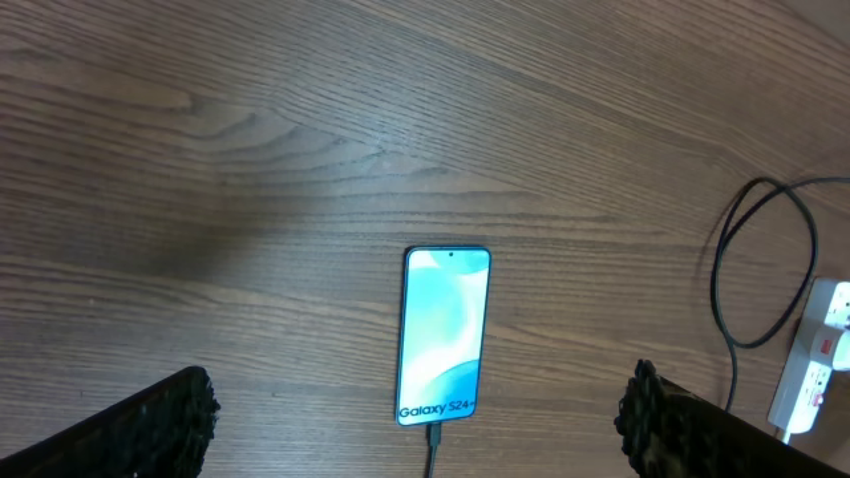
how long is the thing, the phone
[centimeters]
15.7

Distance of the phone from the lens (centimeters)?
35.6

